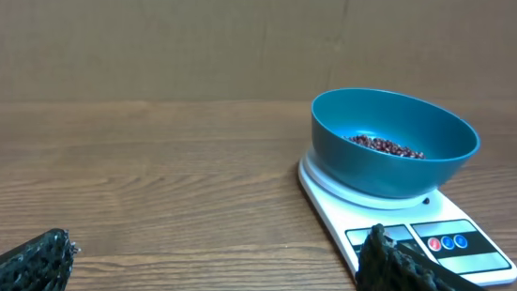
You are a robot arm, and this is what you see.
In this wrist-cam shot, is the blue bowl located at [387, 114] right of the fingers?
Yes.

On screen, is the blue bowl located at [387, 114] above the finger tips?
Yes.

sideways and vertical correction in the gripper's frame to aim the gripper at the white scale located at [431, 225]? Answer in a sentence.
It's 21.5 cm right and 14.3 cm down in the gripper's frame.

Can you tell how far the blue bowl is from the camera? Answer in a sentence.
The depth is 40.3 cm.

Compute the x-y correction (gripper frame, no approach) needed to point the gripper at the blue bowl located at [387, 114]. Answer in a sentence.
To center the blue bowl located at [387, 114] on the tool axis, the gripper moves 22.1 cm right and 7.7 cm down.

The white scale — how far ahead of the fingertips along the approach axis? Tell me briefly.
Approx. 16.7 cm.

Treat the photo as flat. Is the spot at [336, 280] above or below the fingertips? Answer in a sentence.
In the photo, the spot at [336, 280] is below the fingertips.

